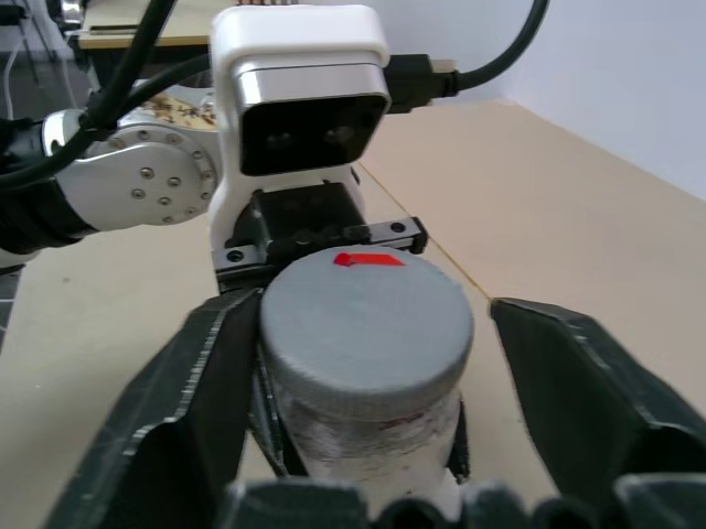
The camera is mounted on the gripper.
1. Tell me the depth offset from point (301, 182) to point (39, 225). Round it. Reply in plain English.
It's 0.05 m farther away.
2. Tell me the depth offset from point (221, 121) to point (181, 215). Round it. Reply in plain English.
It's 0.09 m farther away.
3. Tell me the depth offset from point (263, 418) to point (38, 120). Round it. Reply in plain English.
It's 0.08 m farther away.
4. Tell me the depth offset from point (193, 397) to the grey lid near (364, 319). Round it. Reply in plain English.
It's 0.03 m farther away.
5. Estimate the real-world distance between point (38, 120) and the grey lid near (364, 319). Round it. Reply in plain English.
About 0.19 m apart.
